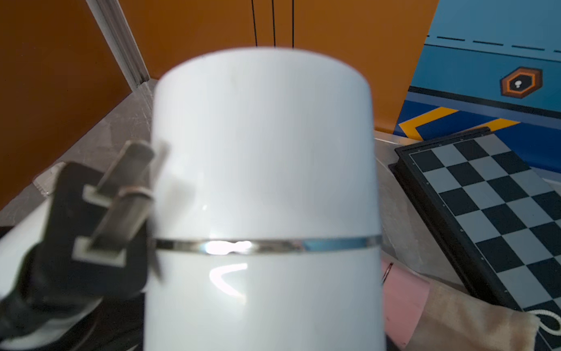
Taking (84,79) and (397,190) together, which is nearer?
(397,190)

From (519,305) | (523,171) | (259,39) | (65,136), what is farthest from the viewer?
(65,136)

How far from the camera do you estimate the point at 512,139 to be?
1.504ft

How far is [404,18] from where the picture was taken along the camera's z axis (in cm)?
39.9

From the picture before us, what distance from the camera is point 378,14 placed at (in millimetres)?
408

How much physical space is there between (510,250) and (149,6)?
27.55 inches

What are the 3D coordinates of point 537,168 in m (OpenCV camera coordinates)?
(0.417, -0.010, 0.466)

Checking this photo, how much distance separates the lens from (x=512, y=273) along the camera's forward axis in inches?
12.30

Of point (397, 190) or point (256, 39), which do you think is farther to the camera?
point (256, 39)

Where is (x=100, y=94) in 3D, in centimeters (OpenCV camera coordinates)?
(-41.6, -17.4, 61.4)

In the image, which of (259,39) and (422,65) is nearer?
(422,65)

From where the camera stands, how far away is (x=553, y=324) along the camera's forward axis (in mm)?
282

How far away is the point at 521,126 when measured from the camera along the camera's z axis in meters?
0.441

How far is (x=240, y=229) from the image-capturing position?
1.95 inches

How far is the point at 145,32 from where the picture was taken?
0.597 meters

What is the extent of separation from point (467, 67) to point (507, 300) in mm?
294

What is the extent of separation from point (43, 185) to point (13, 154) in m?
0.105

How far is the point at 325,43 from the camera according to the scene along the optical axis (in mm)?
465

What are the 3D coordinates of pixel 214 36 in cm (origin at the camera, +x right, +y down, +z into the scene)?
(-13.2, -25.5, 53.8)

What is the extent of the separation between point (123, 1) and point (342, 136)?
69.3 cm

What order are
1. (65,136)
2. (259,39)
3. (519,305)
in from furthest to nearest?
1. (65,136)
2. (259,39)
3. (519,305)

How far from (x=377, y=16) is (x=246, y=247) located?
17.75 inches

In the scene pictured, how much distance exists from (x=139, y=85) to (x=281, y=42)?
404mm
